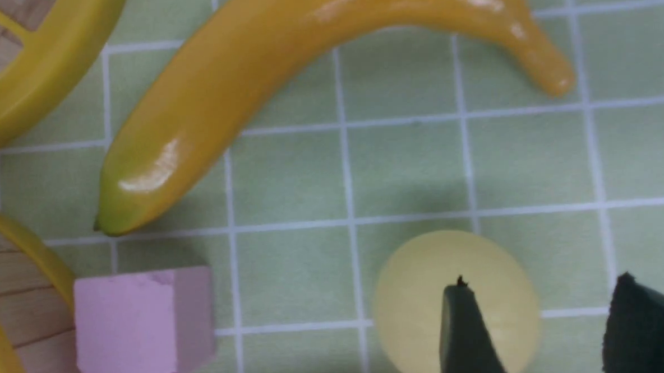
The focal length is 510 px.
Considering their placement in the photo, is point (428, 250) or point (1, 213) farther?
point (1, 213)

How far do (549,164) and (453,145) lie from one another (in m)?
0.04

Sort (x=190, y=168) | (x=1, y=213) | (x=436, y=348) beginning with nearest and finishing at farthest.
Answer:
1. (x=436, y=348)
2. (x=190, y=168)
3. (x=1, y=213)

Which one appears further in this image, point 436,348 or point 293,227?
point 293,227

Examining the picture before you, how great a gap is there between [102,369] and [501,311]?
12.8cm

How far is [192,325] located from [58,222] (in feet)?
0.25

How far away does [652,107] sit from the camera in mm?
194

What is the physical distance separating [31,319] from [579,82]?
0.699 feet

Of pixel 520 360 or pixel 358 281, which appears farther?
pixel 358 281

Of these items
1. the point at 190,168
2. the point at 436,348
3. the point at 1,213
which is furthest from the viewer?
the point at 1,213

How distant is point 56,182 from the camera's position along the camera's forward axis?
8.23 inches

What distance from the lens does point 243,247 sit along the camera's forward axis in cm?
20.0

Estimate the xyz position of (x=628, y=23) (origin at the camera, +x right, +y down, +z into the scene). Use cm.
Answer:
(11.5, -6.4, 19.9)

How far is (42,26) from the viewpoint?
0.652 ft

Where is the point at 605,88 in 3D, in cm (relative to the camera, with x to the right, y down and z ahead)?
(10.5, -3.8, 19.7)

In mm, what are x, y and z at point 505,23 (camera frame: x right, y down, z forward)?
(62, -59, 184)

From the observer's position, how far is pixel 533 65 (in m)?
0.19

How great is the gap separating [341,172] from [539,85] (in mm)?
82

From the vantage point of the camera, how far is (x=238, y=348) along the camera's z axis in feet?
0.64

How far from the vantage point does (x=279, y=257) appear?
0.20 metres

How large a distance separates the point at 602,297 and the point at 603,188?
41mm

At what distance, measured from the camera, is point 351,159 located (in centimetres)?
20.2

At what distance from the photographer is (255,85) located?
183mm
